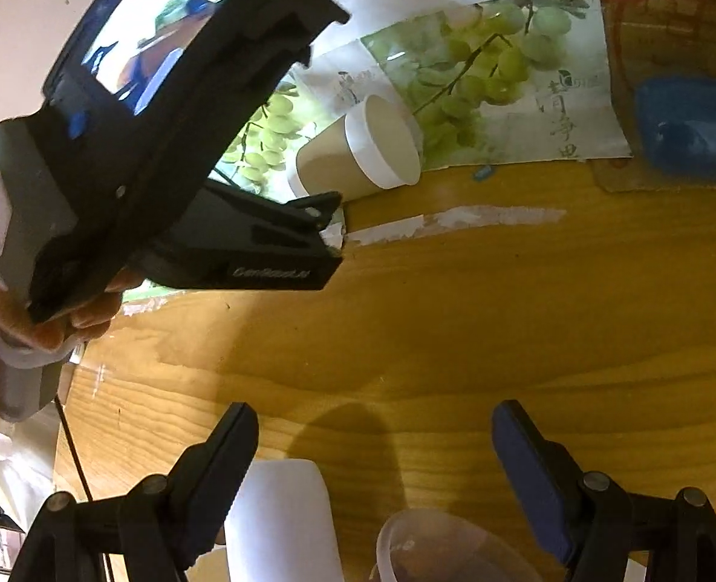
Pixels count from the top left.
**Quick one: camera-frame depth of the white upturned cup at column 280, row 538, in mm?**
148 millimetres

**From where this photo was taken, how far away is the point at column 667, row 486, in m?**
0.110 metres

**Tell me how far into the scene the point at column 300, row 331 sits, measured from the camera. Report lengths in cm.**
26.5 centimetres

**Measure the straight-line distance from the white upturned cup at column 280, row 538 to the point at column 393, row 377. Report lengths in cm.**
11.1 centimetres

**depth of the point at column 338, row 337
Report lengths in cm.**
24.5 centimetres

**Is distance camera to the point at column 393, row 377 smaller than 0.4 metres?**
yep

